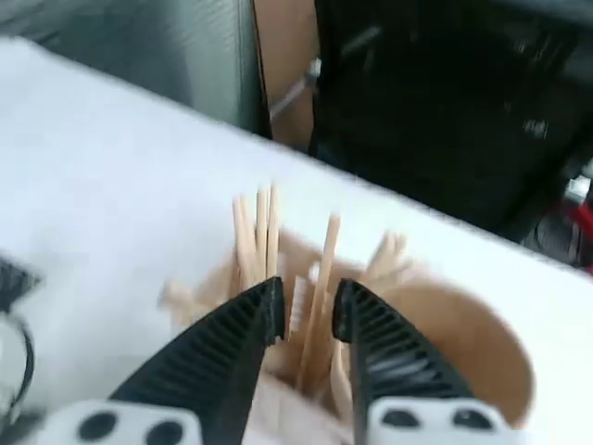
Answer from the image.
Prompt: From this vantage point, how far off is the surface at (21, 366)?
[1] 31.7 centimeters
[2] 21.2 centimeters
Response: [1] 31.7 centimeters

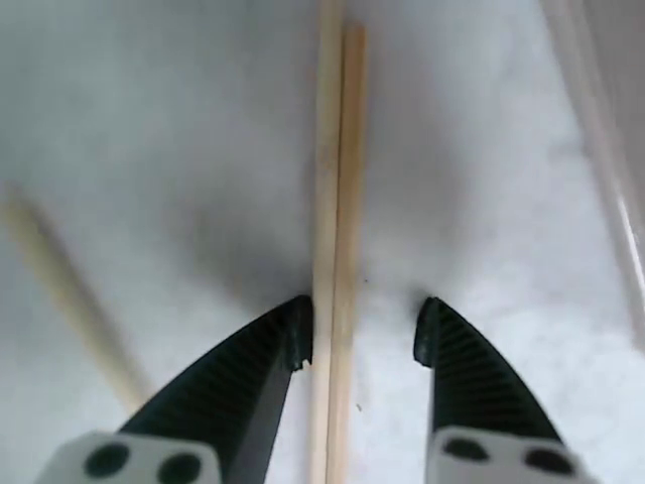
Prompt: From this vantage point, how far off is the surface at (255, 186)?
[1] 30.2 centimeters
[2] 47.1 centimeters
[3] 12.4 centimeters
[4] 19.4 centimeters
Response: [3] 12.4 centimeters

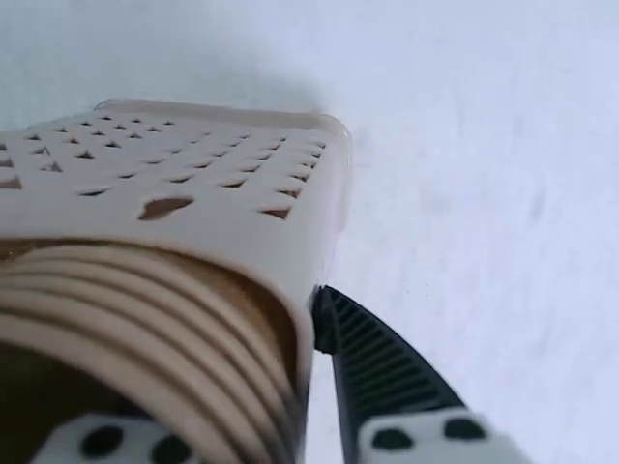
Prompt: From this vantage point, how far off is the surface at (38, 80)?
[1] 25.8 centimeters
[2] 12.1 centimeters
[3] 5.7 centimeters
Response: [1] 25.8 centimeters

